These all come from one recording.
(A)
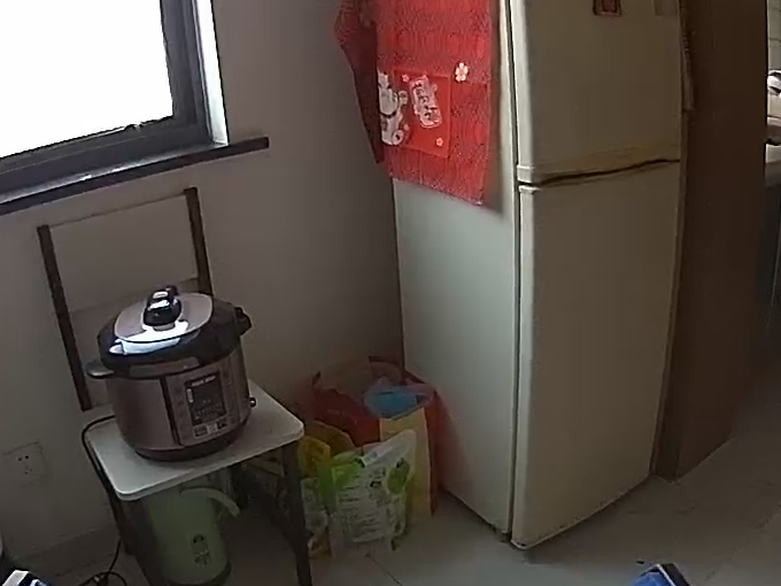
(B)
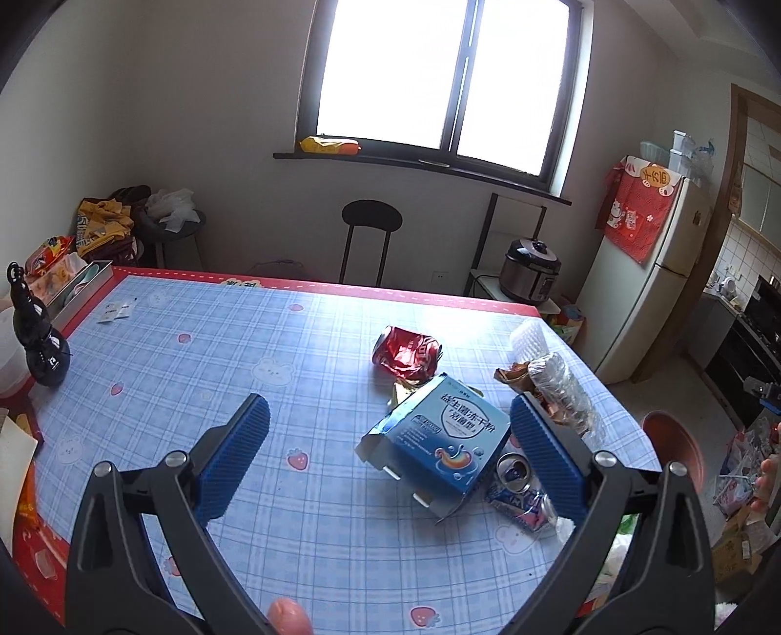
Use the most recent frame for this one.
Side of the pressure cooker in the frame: right.
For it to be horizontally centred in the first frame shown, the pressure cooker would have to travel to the right.
